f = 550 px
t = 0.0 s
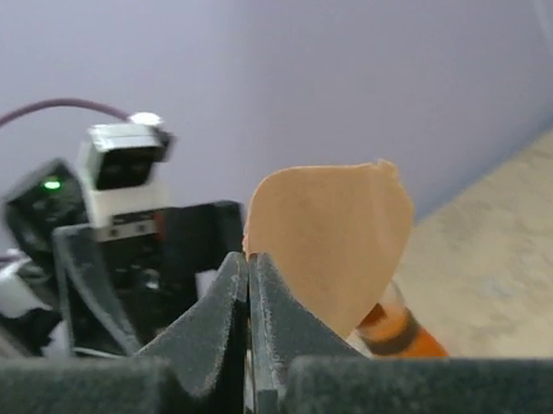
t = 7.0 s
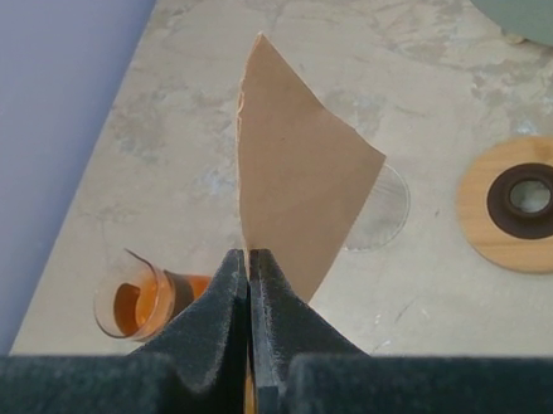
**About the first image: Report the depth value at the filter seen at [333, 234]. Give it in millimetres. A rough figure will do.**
171 mm

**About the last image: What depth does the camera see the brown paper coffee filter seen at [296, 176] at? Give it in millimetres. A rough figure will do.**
127 mm

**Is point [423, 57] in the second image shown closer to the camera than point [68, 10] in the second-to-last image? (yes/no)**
yes

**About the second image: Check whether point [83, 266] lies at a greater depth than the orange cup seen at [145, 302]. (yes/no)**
yes

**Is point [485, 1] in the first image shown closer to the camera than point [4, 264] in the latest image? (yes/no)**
no

